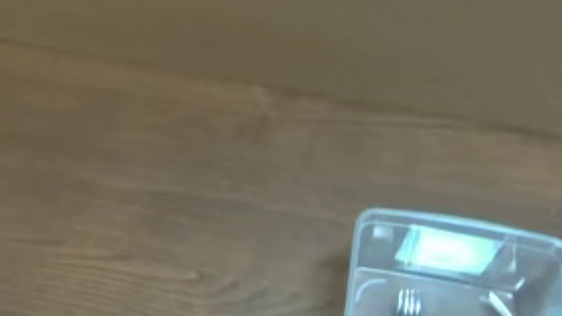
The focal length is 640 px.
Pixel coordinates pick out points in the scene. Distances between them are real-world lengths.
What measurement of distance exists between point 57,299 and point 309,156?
312 millimetres

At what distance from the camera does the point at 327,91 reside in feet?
2.50

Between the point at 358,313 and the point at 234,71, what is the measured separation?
0.31 meters

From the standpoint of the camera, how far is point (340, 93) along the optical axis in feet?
2.50

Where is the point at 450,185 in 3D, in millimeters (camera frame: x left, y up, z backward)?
(-181, -30, -719)

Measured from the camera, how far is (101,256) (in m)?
0.64

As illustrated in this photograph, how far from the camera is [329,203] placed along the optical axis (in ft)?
2.28

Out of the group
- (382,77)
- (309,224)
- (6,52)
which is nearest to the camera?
(309,224)

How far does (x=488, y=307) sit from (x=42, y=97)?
1.785 ft

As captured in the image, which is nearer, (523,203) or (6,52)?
(523,203)

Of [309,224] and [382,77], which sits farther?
[382,77]

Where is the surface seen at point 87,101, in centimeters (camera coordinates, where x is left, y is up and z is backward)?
(23.3, 6.8, -74.7)

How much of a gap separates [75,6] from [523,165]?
0.53 m

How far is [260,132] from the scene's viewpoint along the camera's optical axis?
2.427 ft

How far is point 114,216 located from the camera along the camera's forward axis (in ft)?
2.17

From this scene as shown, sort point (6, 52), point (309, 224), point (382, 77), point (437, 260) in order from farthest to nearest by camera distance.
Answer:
point (6, 52)
point (382, 77)
point (309, 224)
point (437, 260)

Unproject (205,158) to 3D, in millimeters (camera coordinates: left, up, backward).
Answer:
(86, 0, -715)

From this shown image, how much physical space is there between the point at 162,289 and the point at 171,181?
5.00 inches

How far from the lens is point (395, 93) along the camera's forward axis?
0.75 metres

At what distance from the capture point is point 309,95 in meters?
0.77

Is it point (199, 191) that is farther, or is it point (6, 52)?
point (6, 52)

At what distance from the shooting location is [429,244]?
1.983 ft

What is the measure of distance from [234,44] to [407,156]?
0.23 m
